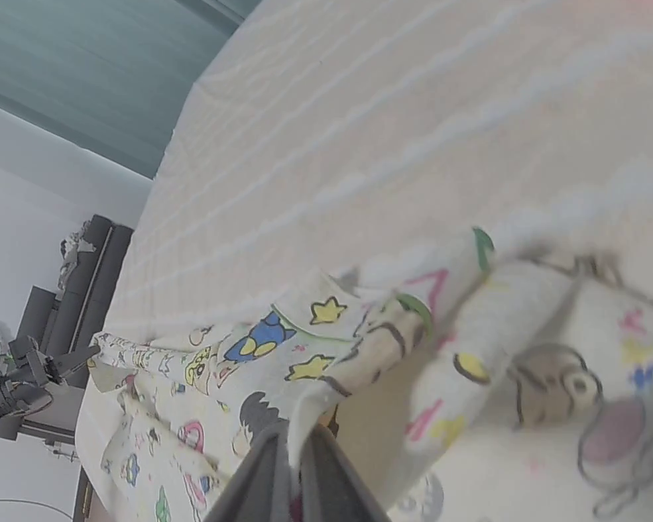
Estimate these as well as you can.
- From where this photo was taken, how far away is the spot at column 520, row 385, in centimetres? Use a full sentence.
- From the viewpoint of this photo, the spot at column 520, row 385 is 11.9 centimetres away.
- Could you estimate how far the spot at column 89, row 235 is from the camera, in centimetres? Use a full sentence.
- The spot at column 89, row 235 lies at roughly 202.9 centimetres from the camera.
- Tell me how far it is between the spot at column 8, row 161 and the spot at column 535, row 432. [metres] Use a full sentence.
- The spot at column 8, row 161 and the spot at column 535, row 432 are 2.782 metres apart.
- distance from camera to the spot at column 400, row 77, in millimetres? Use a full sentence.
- The camera sees the spot at column 400, row 77 at a depth of 257 millimetres.
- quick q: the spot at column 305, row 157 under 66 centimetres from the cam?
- Yes.
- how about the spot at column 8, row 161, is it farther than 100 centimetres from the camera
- Yes.
